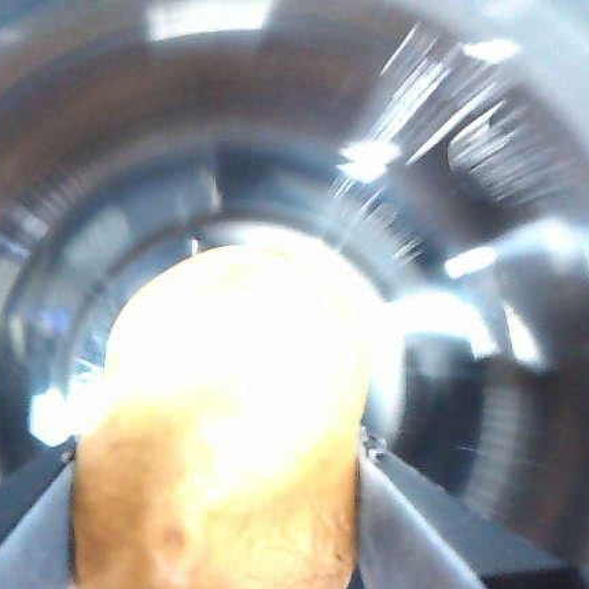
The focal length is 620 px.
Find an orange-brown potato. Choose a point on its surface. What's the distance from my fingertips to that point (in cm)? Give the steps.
Where the fingertips would meet: pixel (217, 447), depth ≈ 13.4 cm
Orange-brown potato: pixel (214, 490), depth ≈ 9.9 cm
Ahead = object depth - fingertip depth = 9.9 - 13.4 = -3.5 cm
Right of the fingertips ≈ 0.0 cm
Down from the fingertips ≈ 0.0 cm
Distance = √(ahead² + right² + down²) = √((-3.5)² + 0.0² + 0.0²) = 3.5 cm
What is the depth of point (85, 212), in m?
0.212
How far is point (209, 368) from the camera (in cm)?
10.4
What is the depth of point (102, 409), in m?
0.107
